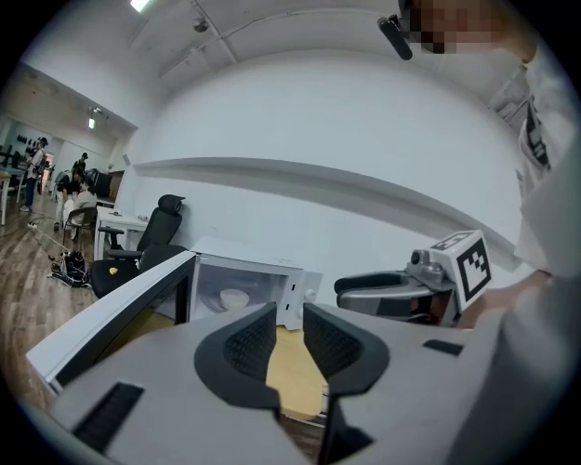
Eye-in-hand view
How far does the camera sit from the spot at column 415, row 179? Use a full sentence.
The photo places the spot at column 415, row 179 at a depth of 55.6 cm.

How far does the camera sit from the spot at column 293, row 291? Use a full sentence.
The photo places the spot at column 293, row 291 at a depth of 48.1 cm.

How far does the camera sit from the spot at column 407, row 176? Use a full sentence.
The photo places the spot at column 407, row 176 at a depth of 56.8 cm.

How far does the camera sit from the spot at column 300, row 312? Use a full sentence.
The photo places the spot at column 300, row 312 at a depth of 47.2 cm.

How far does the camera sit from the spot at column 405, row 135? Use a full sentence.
The photo places the spot at column 405, row 135 at a depth of 56.4 cm.

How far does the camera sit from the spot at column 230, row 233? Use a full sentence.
The photo places the spot at column 230, row 233 at a depth of 97.2 cm.

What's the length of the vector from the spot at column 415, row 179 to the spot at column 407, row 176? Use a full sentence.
The spot at column 415, row 179 and the spot at column 407, row 176 are 5.1 cm apart.

